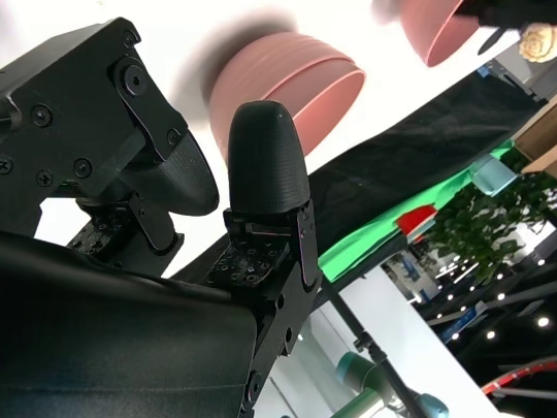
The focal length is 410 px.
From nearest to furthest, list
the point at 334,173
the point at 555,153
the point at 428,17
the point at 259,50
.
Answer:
the point at 259,50
the point at 428,17
the point at 334,173
the point at 555,153

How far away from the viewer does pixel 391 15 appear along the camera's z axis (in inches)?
15.55

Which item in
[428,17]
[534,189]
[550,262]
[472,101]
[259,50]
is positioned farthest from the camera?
[550,262]

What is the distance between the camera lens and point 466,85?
1.042 meters

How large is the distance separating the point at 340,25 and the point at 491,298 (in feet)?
14.941

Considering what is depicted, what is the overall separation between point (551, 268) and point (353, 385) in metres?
3.700

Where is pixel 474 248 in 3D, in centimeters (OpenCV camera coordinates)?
(171.7, 34.3, 359.0)

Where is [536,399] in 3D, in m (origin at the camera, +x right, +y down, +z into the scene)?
(2.386, 1.764, 3.786)

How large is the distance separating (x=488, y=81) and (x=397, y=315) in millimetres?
1004

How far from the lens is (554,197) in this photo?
3.345 m

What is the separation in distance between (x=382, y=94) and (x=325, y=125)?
0.241 metres

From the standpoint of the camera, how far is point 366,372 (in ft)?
3.883

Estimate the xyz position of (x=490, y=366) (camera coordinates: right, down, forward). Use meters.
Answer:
(2.174, 1.621, 4.199)

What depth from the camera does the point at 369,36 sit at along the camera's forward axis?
400 millimetres

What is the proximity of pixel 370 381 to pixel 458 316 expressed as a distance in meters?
3.594

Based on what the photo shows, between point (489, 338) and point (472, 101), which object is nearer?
point (472, 101)

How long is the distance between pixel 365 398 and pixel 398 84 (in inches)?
35.81

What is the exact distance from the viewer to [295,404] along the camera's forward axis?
61.85 inches

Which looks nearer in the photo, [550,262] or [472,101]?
[472,101]

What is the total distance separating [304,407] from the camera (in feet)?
5.070

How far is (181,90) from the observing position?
283mm

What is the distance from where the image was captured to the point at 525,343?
13.504 ft

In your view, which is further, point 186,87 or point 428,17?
point 428,17
